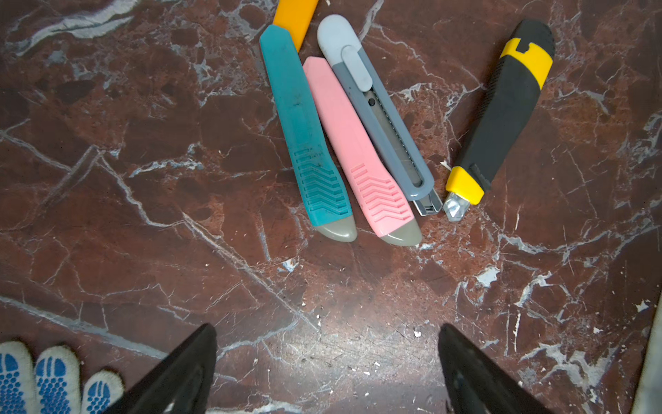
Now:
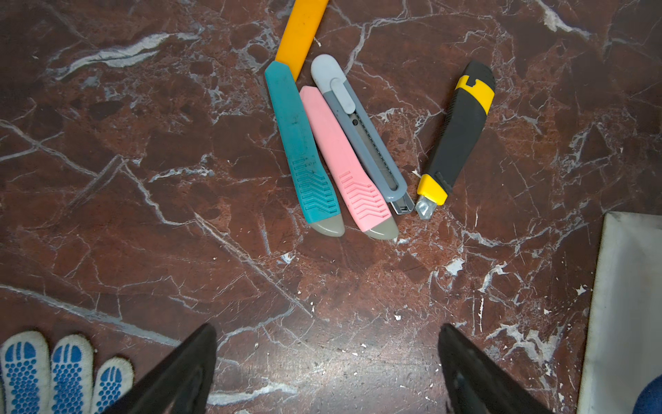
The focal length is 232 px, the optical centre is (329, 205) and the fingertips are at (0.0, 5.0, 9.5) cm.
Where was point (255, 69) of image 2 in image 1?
[249, 37]
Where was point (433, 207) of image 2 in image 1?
[465, 207]
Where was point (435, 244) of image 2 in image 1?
[465, 250]
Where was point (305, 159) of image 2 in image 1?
[310, 150]
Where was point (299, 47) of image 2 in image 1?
[302, 7]
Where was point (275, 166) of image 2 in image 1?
[275, 157]
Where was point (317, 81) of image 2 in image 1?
[325, 50]
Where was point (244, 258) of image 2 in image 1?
[240, 265]
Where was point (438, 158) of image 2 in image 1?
[474, 146]
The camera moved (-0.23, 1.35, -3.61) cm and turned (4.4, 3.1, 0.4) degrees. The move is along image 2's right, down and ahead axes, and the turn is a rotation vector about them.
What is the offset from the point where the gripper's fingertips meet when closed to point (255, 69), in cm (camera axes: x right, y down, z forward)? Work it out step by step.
Match in image 1: (249, 37)
Lens distortion: small
Without the rotation = (249, 37) rotated by (-4.4, -3.1, -0.4) degrees = (238, 60)
Parallax in x = 238 - 255 = -17 px
Pixels from centre = 238 - 329 = -91 px
Depth = (focal length × move right - pixels from centre × move ahead) / parallax = (232 × (-0.23) - (-91) × (-3.61)) / (-17) = (-53.36 - 328.51) / (-17) = -381.87 / (-17) = 22.5 cm
Right of the camera ≈ -7.2 cm
Down from the camera ≈ -12.4 cm
Offset = (right, down, depth) - fingertips = (-7.2, -12.4, 22.5) - (0.0, 5.0, 9.5) = (-7.2, -17.4, 13.0) cm
Would closing now pinch that exact spot? no
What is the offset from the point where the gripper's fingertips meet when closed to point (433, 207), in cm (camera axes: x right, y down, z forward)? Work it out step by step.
Match in image 1: (465, 207)
Lens distortion: small
Without the rotation = (465, 207) rotated by (-4.4, -3.1, -0.4) degrees = (449, 224)
Parallax in y = 224 - 207 = 17 px
Pixels from centre = 224 - 205 = 19 px
Depth = (focal length × move down - pixels from centre × move ahead) / parallax = (232 × 1.35 - 19 × (-3.61)) / 17 = (313.2 - (-68.59)) / 17 = 381.79 / 17 = 22.5 cm
Right of the camera = (x - centre x) × depth / focal length = (433 - 329) × 22.5 / 232 = 10.1 cm
Down from the camera = (y - centre y) × depth / focal length = (207 - 205) × 22.5 / 232 = 0.2 cm
Offset = (right, down, depth) - fingertips = (10.1, 0.2, 22.5) - (0.0, 5.0, 9.5) = (10.1, -4.8, 13.0) cm
Would closing now pinch that exact spot? no
